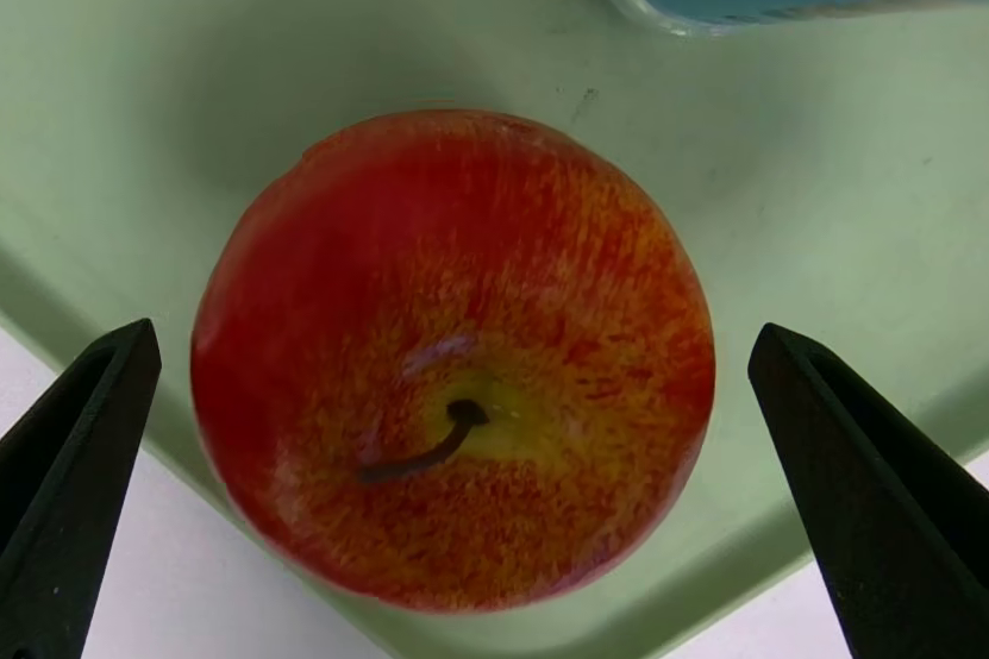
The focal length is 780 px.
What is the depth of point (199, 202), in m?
0.159
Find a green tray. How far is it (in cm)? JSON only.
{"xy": [58, 100], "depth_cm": 15.2}
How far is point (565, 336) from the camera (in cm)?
9.5
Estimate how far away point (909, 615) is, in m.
0.079
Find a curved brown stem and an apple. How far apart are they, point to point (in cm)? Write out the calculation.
Curved brown stem: pixel (465, 415), depth ≈ 10.4 cm
Apple: pixel (455, 370), depth ≈ 9.9 cm
Difference across the image ≈ 0.6 cm
Depth difference = 10.4 − 9.9 = 0.5 cm
Distance = √(difference across the image² + depth difference²) = √(0.6² + 0.5²) = 0.8 cm
